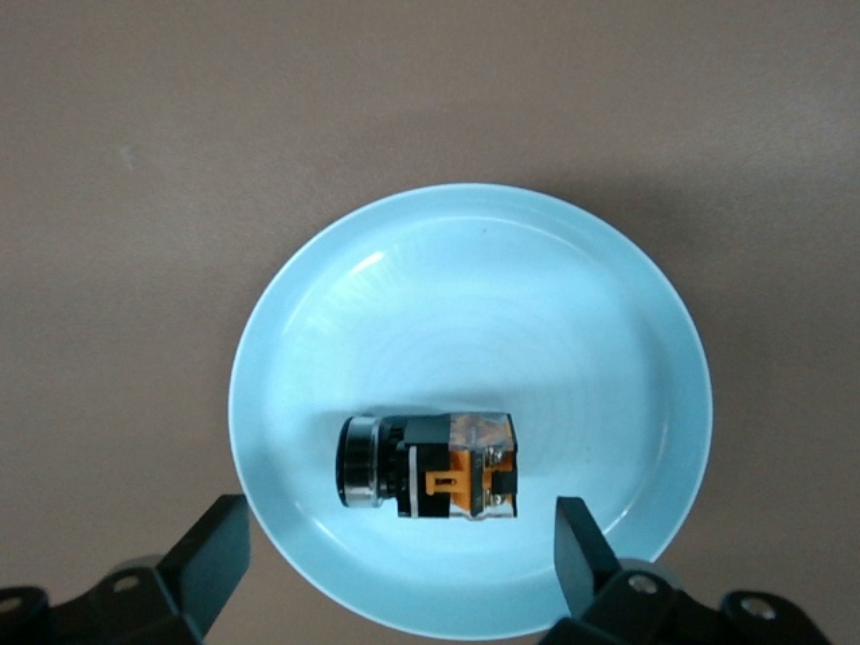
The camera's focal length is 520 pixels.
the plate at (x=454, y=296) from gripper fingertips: 0.09 metres.
